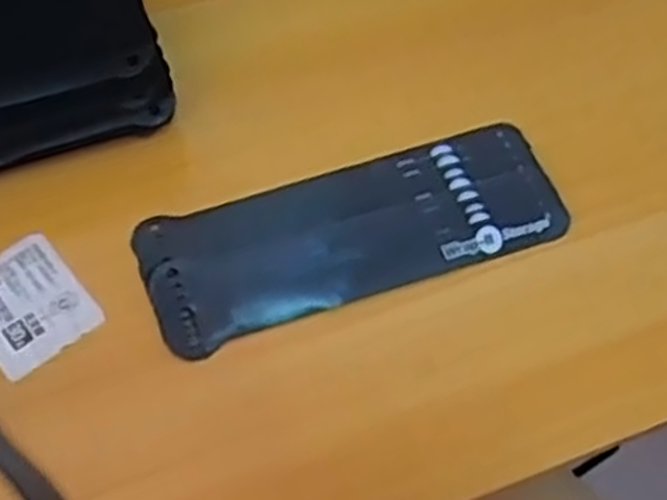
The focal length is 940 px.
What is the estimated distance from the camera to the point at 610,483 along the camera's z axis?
90.2 cm

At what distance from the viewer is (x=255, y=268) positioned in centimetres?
44.0

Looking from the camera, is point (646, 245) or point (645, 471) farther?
point (645, 471)

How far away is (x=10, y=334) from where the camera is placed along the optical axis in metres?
0.425

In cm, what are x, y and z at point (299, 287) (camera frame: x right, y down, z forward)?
(-1.6, 1.8, 43.7)

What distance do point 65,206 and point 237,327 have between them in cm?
10.6

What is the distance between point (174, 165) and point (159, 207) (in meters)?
0.029

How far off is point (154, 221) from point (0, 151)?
0.082m

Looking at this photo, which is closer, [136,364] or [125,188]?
[136,364]

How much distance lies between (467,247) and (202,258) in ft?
0.410

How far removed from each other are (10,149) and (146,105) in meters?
0.069

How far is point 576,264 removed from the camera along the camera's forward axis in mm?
473

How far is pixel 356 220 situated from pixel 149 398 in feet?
0.419

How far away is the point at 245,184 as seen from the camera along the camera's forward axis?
0.462m

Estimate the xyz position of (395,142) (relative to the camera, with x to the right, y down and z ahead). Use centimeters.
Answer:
(3.2, -5.5, 47.7)

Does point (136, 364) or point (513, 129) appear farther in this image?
point (513, 129)

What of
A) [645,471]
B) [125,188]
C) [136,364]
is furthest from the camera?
[645,471]

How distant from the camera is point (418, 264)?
443 millimetres

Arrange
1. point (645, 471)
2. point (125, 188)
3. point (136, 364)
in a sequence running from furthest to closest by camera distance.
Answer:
1. point (645, 471)
2. point (125, 188)
3. point (136, 364)

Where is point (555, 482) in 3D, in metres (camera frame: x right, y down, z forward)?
(0.113, 0.118, 0.480)

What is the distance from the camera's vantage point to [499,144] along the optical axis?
1.560 ft

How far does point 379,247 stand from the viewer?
0.446m

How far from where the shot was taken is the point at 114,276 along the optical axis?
0.436 metres
